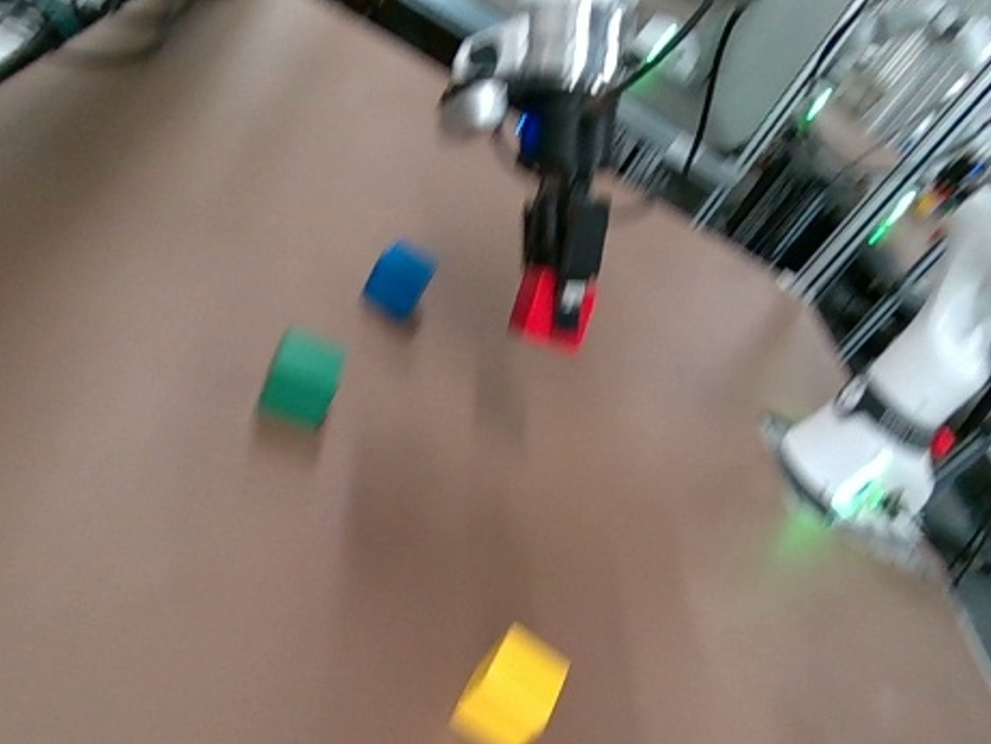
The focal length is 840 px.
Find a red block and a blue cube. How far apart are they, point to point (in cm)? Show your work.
Red block: at (544, 297), depth: about 65.3 cm
Blue cube: at (394, 280), depth: about 81.5 cm
Offset in the image plane: about 15.1 cm
Depth offset = 81.5 - 65.3 = 16.2 cm
Straight-line distance = sqrt(offset in the image plane^2 + depth offset^2) = sqrt(15.1^2 + 16.2^2) = 22.1 cm
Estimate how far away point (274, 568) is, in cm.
54.9
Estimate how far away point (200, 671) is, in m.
0.475
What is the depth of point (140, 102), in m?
0.850
